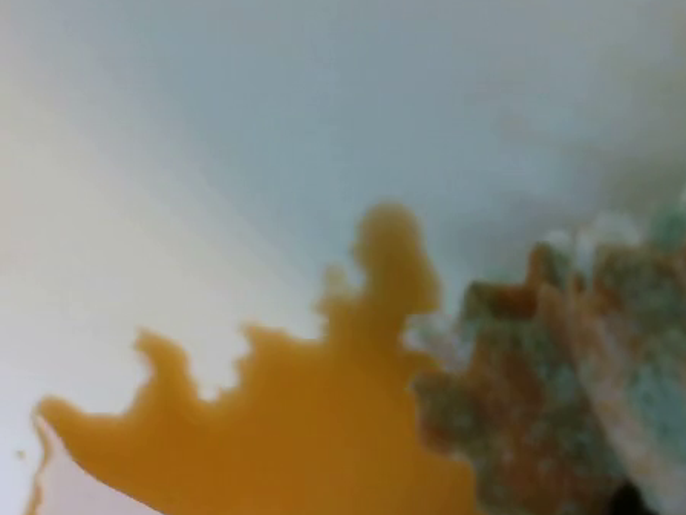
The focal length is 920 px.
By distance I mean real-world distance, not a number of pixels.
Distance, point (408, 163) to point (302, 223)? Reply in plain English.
I'd say 2.1 cm.
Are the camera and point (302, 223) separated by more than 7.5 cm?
yes
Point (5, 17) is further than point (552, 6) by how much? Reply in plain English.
It's 2.3 cm farther away.
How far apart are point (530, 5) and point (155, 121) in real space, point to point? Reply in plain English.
6.3 cm or so.
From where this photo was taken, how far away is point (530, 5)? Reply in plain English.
I'd say 13.7 cm.
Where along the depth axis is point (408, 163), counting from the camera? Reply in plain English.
The camera is 14.8 cm from point (408, 163).
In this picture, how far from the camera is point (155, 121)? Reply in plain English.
Depth: 15.7 cm.
